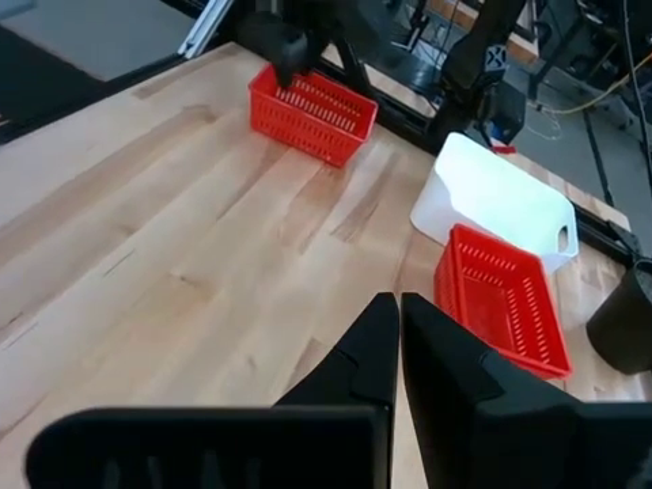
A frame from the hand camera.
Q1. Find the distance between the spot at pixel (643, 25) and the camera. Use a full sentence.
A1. The distance from the camera to the spot at pixel (643, 25) is 339.7 centimetres.

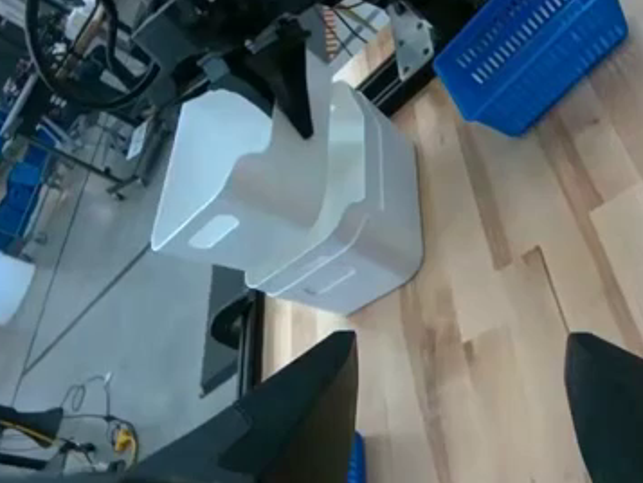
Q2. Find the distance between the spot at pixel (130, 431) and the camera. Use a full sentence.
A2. The distance from the camera to the spot at pixel (130, 431) is 297.1 centimetres.

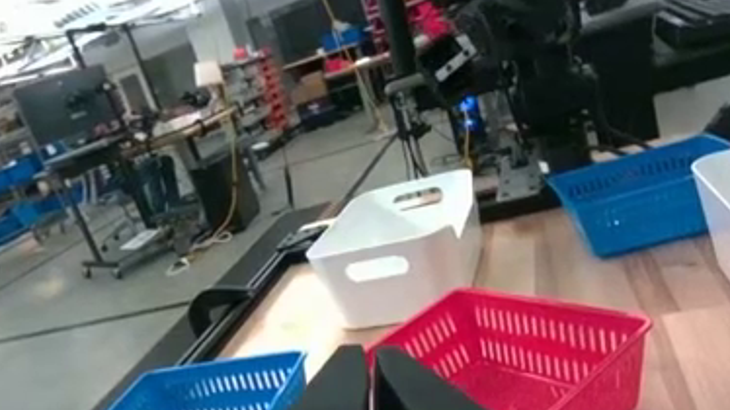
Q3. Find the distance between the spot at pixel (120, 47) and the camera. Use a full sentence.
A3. The distance from the camera to the spot at pixel (120, 47) is 487.4 centimetres.

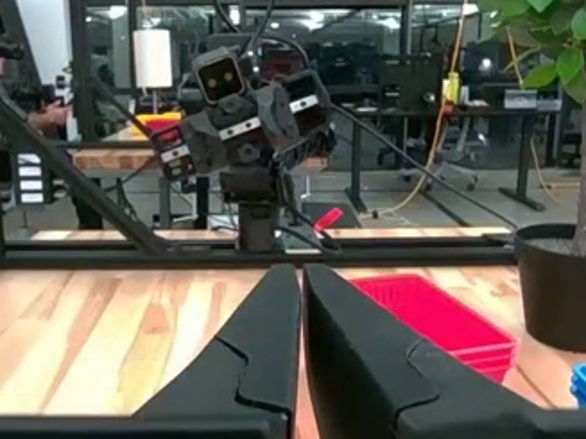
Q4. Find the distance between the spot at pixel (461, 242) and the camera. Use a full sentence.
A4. The distance from the camera to the spot at pixel (461, 242) is 84.4 centimetres.

